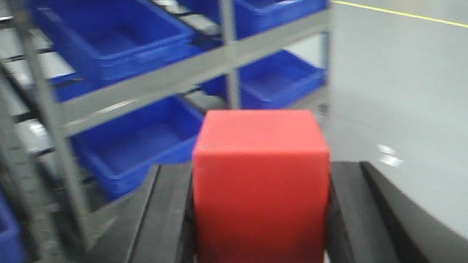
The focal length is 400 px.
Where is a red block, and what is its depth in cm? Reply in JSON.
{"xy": [261, 161], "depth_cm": 9.4}
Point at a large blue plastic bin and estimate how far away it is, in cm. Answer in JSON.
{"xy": [10, 250], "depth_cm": 108.9}
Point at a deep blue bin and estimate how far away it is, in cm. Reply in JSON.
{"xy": [276, 81], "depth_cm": 195.5}
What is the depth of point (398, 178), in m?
1.714
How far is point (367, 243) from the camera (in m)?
0.082
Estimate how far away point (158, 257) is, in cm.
7.7
